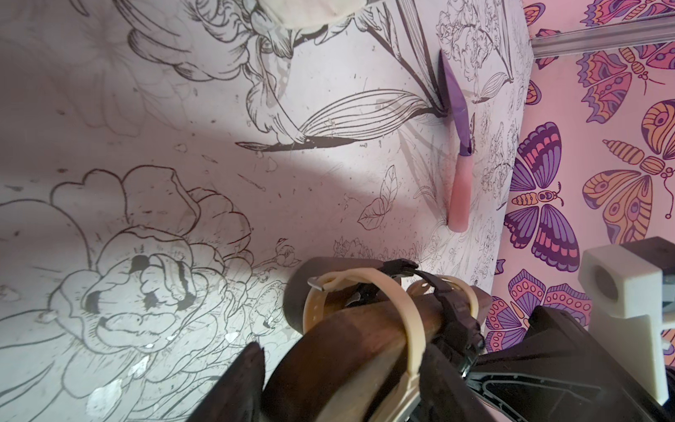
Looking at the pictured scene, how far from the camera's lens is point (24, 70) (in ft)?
0.291

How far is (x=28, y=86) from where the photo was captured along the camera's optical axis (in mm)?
90

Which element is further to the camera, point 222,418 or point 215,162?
point 215,162

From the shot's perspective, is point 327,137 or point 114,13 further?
point 327,137

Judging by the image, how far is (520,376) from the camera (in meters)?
0.188

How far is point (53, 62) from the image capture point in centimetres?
9.3

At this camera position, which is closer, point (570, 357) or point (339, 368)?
point (339, 368)

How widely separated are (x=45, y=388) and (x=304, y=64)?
17.7cm

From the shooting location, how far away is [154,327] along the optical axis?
130 mm

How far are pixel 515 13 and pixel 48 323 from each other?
2.286ft

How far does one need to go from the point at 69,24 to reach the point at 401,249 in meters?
0.274

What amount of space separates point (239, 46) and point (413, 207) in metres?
0.223

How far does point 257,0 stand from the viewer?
0.139 m

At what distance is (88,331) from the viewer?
11.3 centimetres

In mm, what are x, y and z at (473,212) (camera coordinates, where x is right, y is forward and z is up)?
(234, 477, -2)

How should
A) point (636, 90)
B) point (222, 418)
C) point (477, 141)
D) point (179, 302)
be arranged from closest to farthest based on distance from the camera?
point (222, 418), point (179, 302), point (477, 141), point (636, 90)

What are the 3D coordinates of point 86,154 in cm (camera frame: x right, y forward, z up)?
(-9.0, 10.3, 1.9)

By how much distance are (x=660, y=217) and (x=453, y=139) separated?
0.531 meters

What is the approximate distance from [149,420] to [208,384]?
2.7 centimetres

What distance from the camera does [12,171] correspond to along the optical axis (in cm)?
9.1

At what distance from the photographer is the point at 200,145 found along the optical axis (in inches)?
5.16

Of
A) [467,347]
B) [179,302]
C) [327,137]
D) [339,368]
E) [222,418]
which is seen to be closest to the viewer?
[222,418]

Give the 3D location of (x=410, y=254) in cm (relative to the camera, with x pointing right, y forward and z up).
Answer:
(8.2, 31.4, -4.5)
